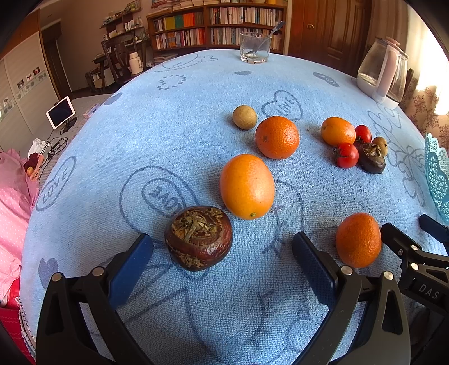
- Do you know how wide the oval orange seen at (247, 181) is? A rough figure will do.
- ~4 centimetres
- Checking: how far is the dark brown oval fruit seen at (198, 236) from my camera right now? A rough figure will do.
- ~9 centimetres
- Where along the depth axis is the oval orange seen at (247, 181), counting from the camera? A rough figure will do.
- ~10 centimetres
